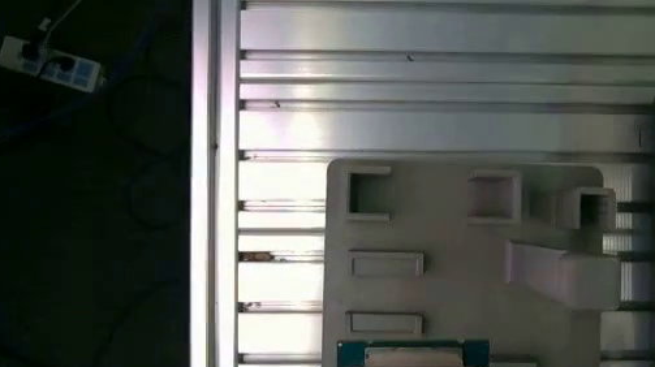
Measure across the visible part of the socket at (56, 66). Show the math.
Actual size ~ 23.7 cm
Edge pixels: (1, 50), (101, 80)
Apparent size = sqrt((101 - 1)**2 + (80 - 50)**2) = 104 px
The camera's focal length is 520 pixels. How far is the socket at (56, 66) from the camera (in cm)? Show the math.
Distance from the camera = focal length * actual size / apparent size = 520 * 23.7 / 104 = 118.5 cm
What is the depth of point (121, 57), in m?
1.207
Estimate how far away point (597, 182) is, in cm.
40.6
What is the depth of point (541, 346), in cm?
40.3
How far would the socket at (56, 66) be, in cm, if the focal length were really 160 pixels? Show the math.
Distance from the camera = focal length * actual size / apparent size = 160 * 23.7 / 104 = 36.5 cm
